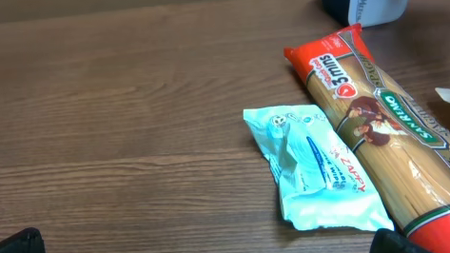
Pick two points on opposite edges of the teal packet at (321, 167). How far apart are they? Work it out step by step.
Real span ≈ 6.7 cm
Edges: (279, 188), (352, 153)
Span in pixels = √((352 - 279)² + (188 - 153)²) = 81 px
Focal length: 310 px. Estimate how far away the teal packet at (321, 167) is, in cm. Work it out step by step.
Depth = focal length × real span / span in pixels = 310 × 6.7 / 81 = 25.6 cm
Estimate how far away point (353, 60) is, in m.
0.324
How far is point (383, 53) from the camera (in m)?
0.398
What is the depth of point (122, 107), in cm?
37.2
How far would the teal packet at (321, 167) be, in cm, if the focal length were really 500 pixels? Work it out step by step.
Depth = focal length × real span / span in pixels = 500 × 6.7 / 81 = 41.4 cm
